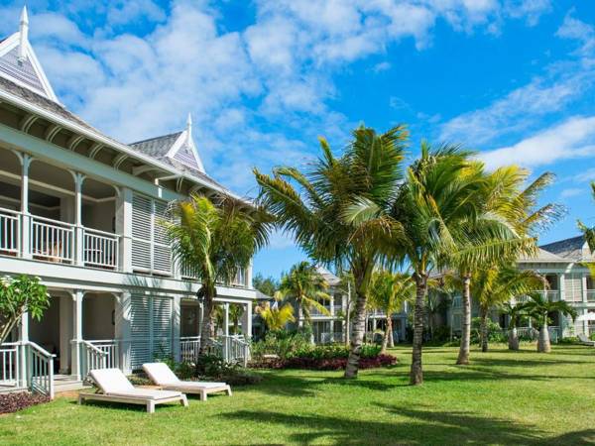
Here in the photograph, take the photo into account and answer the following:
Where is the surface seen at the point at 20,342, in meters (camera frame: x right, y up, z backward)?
(-5.95, -2.56, -12.87)

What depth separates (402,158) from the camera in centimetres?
1546

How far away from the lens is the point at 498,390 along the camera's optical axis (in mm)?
14219

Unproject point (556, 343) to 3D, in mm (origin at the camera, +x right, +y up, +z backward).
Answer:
(17291, -8034, -39969)

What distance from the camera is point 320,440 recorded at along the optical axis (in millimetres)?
8625

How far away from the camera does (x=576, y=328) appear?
43719 mm

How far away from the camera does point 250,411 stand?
11062 mm

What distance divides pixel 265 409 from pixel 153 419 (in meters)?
2.16

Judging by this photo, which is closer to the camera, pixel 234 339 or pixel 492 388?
pixel 492 388

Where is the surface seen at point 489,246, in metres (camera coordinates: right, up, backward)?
(4.77, -0.58, -14.91)

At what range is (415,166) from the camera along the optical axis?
15375 mm

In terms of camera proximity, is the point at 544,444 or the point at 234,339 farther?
the point at 234,339

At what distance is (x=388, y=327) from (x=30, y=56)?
2259cm

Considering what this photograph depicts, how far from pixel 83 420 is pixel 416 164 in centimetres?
977

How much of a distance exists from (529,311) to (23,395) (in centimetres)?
2697

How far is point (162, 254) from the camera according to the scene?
18.8m

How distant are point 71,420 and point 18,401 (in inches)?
80.8

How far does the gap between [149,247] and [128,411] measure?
7643 mm

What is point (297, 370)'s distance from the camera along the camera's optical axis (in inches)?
818

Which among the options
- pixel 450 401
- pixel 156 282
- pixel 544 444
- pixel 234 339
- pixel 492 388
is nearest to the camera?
pixel 544 444

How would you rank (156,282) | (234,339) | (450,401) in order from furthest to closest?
(234,339) > (156,282) > (450,401)

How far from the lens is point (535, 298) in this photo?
31922mm

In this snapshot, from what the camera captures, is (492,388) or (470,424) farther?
(492,388)
